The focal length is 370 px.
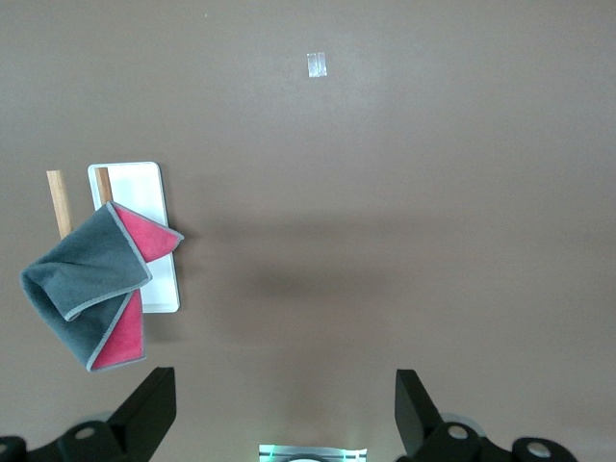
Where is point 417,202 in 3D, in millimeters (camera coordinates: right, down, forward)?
(158, -48, 555)

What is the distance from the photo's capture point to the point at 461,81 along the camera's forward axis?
1.676 feet

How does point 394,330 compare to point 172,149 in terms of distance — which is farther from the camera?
point 394,330

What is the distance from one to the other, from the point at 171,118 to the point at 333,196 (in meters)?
0.261

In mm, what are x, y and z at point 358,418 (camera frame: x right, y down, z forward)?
(84, 323, 655)

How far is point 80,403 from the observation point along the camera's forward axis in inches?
26.31

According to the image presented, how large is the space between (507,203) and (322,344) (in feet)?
1.187

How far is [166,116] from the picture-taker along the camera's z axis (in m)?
0.537

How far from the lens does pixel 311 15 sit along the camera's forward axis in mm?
497

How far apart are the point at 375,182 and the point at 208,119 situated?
0.259m

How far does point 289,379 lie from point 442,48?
1.846 feet

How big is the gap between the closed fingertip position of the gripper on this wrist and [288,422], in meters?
0.568

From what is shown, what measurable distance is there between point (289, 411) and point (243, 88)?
1.767 ft

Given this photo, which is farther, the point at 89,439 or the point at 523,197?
the point at 523,197

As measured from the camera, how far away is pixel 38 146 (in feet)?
1.820

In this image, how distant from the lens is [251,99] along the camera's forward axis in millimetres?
527

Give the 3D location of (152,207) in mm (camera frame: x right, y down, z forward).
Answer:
(-242, -42, 567)

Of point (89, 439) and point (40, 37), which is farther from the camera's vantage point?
point (40, 37)

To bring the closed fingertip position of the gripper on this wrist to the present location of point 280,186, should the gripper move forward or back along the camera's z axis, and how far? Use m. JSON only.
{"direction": "forward", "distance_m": 0.392}

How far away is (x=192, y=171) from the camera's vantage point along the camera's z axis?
55.6 cm

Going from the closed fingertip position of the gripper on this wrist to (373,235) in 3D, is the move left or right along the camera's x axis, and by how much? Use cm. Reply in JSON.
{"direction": "right", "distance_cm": 10.6}

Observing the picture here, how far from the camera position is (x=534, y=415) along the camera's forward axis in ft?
2.101

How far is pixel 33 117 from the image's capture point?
0.544 metres

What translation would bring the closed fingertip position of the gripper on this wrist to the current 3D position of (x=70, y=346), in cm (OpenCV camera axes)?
(-28.1, 7.2, 28.4)

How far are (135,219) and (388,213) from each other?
353mm
